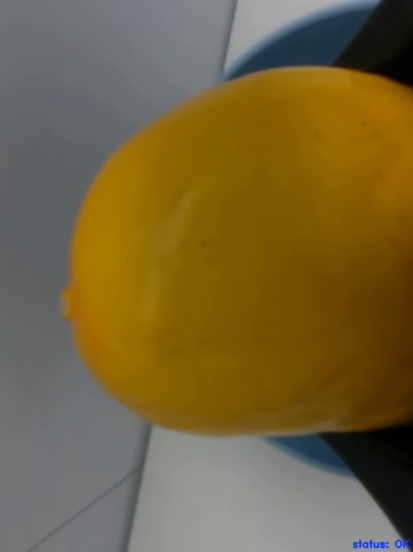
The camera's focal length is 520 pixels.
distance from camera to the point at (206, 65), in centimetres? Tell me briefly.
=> About 31.6 cm from the camera.
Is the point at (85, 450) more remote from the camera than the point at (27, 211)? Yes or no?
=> Yes.
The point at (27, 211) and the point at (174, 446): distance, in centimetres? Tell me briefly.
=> Somewhere around 22.4 cm.
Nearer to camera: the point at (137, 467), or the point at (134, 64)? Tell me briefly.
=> The point at (134, 64) is in front.
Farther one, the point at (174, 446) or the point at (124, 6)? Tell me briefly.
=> The point at (174, 446), it's more distant.
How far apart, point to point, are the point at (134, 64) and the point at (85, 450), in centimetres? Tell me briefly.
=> Around 21.2 cm.
